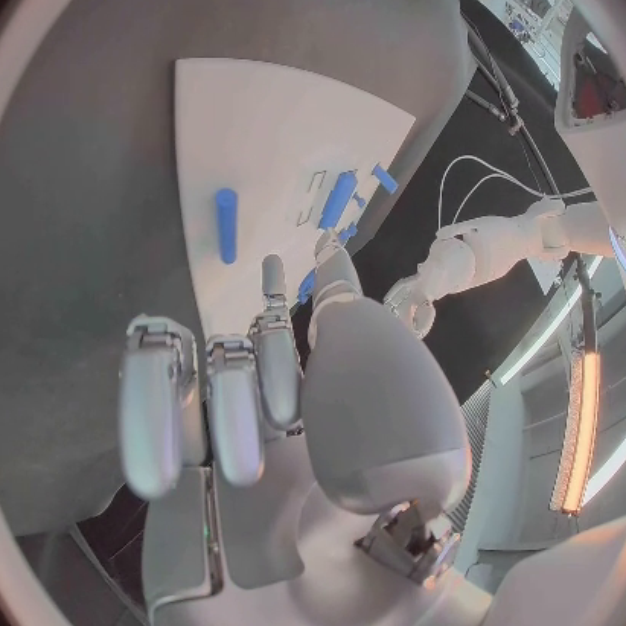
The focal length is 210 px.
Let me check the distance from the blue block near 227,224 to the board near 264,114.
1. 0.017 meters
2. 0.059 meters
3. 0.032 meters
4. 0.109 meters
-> 2. 0.059 meters
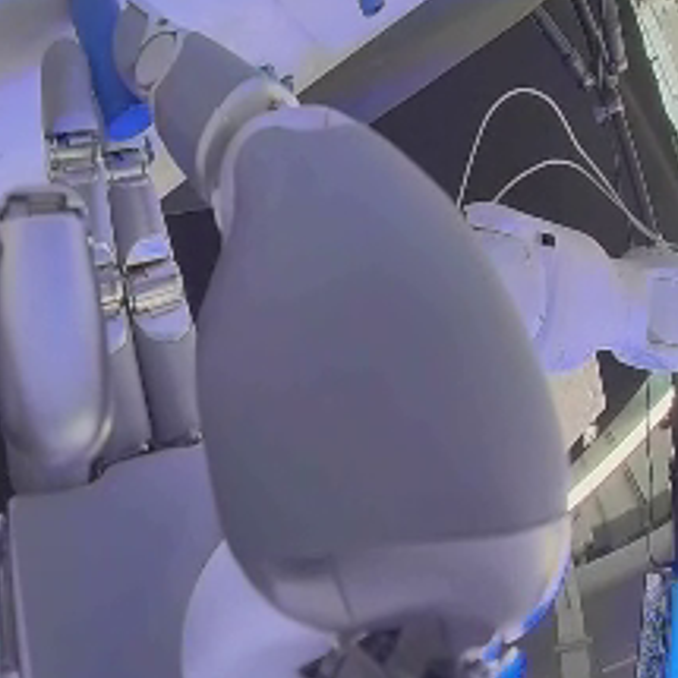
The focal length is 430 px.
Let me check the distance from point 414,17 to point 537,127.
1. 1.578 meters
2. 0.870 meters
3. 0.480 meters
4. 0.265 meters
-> 3. 0.480 meters
